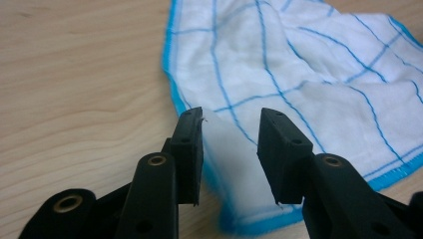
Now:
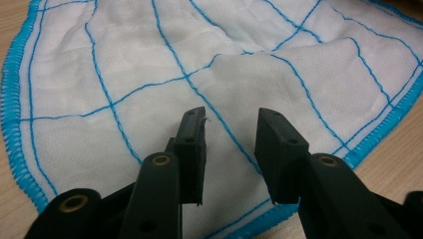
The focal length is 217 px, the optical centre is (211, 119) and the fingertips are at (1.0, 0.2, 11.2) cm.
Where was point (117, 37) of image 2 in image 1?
[234, 60]
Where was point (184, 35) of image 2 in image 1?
[280, 64]
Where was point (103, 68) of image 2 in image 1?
[224, 80]
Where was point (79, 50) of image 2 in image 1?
[206, 65]
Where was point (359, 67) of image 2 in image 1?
[417, 103]
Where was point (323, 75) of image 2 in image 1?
[389, 106]
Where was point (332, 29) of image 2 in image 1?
[395, 72]
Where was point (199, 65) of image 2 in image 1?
[290, 86]
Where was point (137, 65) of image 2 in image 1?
[246, 81]
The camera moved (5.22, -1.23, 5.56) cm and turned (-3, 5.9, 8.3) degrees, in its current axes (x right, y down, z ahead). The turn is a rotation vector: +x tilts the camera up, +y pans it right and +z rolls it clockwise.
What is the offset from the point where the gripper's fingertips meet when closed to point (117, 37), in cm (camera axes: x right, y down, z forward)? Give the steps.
Match in image 1: (234, 60)
Lens distortion: small
Without the rotation = (234, 60) rotated by (3, -5.9, -8.3) degrees = (202, 47)
Shift in x = 202 − 117 = 85 px
Pixels from centre = 202 − 211 = -9 px
Depth = (focal length × move right − pixels from centre × move ahead) ÷ shift = (217 × 5.22 − (-9) × 5.56) ÷ 85 = (1132.74 − (-50.04)) ÷ 85 = 1182.78 ÷ 85 = 13.9 cm
Right of the camera = (x − centre x) × depth ÷ focal length = (117 − 211) × 13.9 ÷ 217 = -6.0 cm
Down from the camera = (y − centre y) × depth ÷ focal length = (37 − 119) × 13.9 ÷ 217 = -5.3 cm
Offset = (right, down, depth) − fingertips = (-6.0, -5.3, 13.9) − (1.0, 0.2, 11.2) = (-7.0, -5.5, 2.7) cm
Is that point where the fingertips would close? no
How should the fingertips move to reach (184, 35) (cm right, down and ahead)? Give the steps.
Match in image 1: (280, 64)
Lens distortion: small
Without the rotation = (280, 64) rotated by (3, -5.9, -8.3) degrees = (248, 46)
Shift in x = 248 − 184 = 64 px
Pixels from centre = 248 − 211 = 37 px
Depth = (focal length × move right − pixels from centre × move ahead) ÷ shift = (217 × 5.22 − 37 × 5.56) ÷ 64 = (1132.74 − 205.72) ÷ 64 = 927.02 ÷ 64 = 14.5 cm
Right of the camera = (x − centre x) × depth ÷ focal length = (184 − 211) × 14.5 ÷ 217 = -1.8 cm
Down from the camera = (y − centre y) × depth ÷ focal length = (35 − 119) × 14.5 ÷ 217 = -5.6 cm
Offset = (right, down, depth) − fingertips = (-1.8, -5.6, 14.5) − (1.0, 0.2, 11.2) = (-2.8, -5.8, 3.3) cm
Is that point where the fingertips would close? no
